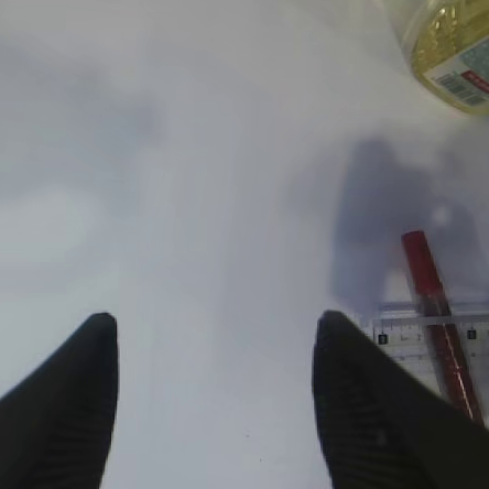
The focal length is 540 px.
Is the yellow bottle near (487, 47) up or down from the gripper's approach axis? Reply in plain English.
For pointing at the yellow bottle near (487, 47), the required vertical shift in the gripper's own frame is up.
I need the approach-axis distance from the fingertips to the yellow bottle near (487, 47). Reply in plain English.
Along where the gripper points, the separation between its tips and the yellow bottle near (487, 47) is 6.2 inches.
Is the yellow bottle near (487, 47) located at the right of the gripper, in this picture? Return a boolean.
true
